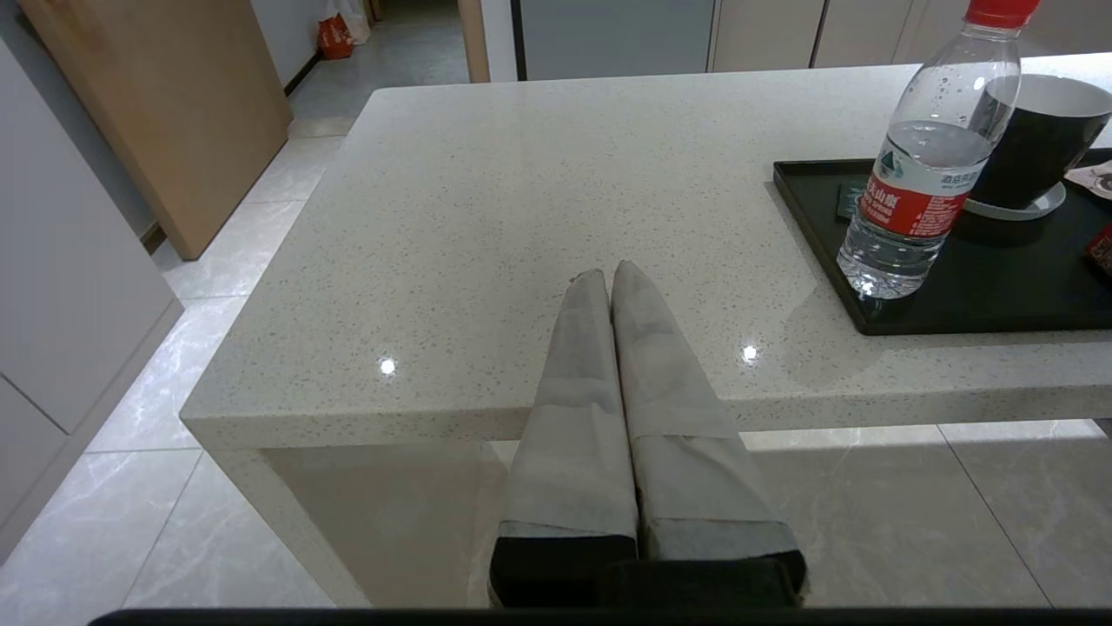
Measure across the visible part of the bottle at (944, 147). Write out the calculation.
Real size ≈ 6.4 cm
Endpoints: (891, 119), (982, 168)
Size in the image = √((982 − 891)² + (168 − 119)²) = 103 px
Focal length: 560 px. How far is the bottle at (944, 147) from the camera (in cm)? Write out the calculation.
Distance = focal length × real size ÷ size in the image = 560 × 6.4 ÷ 103 = 34.8 cm
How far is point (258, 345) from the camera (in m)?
0.424
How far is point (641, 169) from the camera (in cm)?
61.7
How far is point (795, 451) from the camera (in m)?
1.301
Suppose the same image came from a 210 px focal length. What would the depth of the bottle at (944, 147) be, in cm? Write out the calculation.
Distance = focal length × real size ÷ size in the image = 210 × 6.4 ÷ 103 = 13.0 cm
